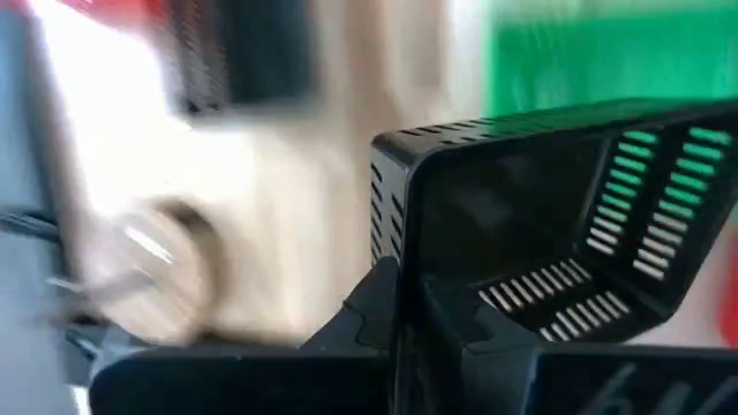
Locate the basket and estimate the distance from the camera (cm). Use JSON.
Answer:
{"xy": [468, 334], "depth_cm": 6.2}

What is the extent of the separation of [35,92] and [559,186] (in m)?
0.470

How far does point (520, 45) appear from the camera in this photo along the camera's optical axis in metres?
0.266

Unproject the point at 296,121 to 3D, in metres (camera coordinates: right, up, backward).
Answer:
(-0.063, 0.075, -0.316)

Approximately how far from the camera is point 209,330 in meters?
0.375

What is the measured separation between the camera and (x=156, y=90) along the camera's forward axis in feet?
1.119

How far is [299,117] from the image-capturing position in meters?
0.315

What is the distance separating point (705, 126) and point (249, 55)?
0.290m

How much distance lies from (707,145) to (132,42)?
0.421m

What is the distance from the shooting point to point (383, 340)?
0.198 ft

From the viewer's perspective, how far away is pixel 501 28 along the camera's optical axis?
26.7 centimetres

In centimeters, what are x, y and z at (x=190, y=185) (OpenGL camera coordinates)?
(-17.1, 2.4, -35.2)

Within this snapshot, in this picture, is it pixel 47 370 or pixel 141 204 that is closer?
pixel 141 204

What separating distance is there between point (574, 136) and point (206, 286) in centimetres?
31.8

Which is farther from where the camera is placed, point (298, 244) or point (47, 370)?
point (47, 370)

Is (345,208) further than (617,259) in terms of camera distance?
Yes

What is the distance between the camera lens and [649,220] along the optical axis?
16.7 centimetres

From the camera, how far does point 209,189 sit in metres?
0.348
